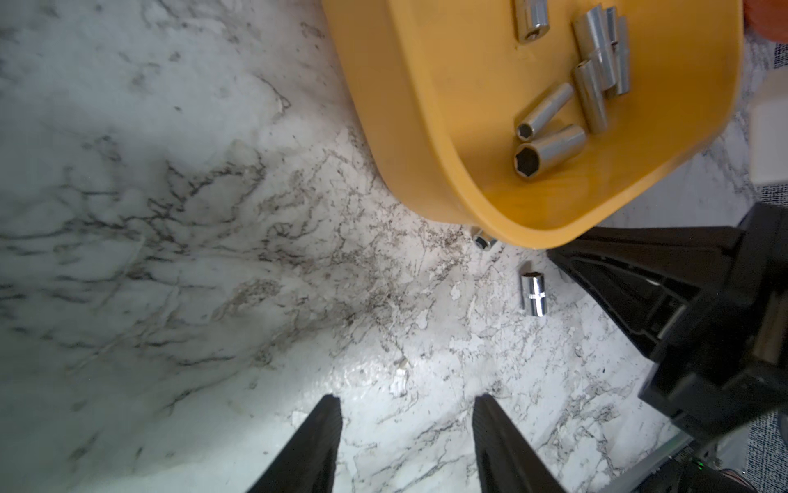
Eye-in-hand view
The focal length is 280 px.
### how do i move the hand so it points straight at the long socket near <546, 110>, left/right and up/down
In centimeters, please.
8 cm right / 8 cm up

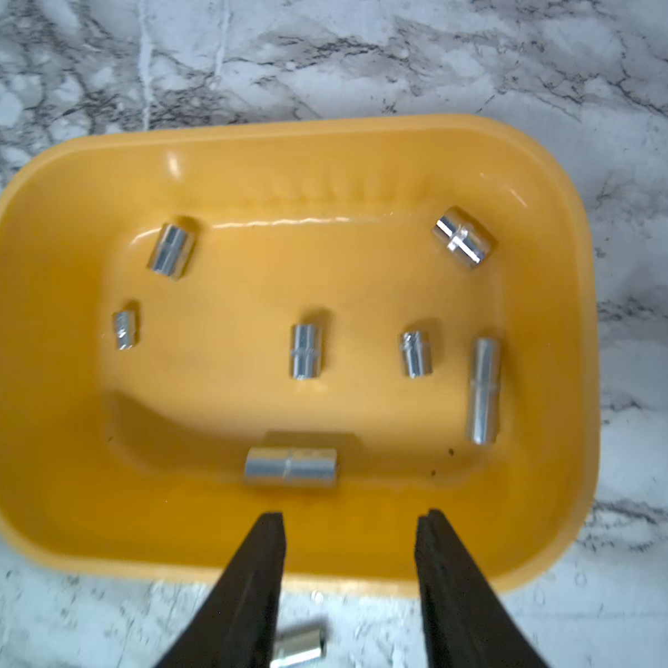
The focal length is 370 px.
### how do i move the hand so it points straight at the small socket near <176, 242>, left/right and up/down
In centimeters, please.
9 cm left / 4 cm up

